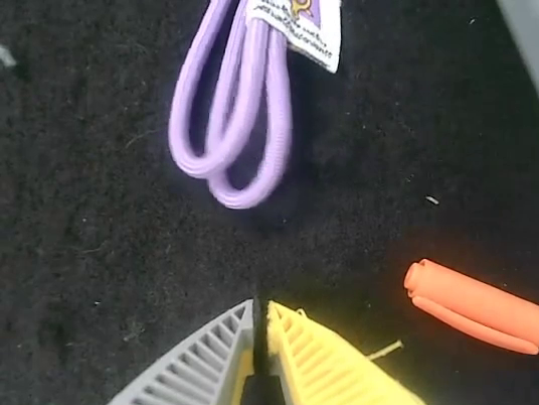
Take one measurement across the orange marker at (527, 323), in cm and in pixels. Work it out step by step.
Actual size: about 1.4 cm
Edge pixels: (516, 351), (535, 304)
Apparent size = sqrt((535 - 516)^2 + (351 - 304)^2) = 51 px
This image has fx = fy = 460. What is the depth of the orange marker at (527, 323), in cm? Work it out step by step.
Distance = focal length * actual size / apparent size = 460 * 1.4 / 51 = 12.6 cm
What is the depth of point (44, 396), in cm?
13.4
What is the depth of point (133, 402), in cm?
8.9
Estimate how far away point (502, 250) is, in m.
0.137
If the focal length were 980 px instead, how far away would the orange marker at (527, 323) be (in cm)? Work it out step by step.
Distance = focal length * actual size / apparent size = 980 * 1.4 / 51 = 26.9 cm
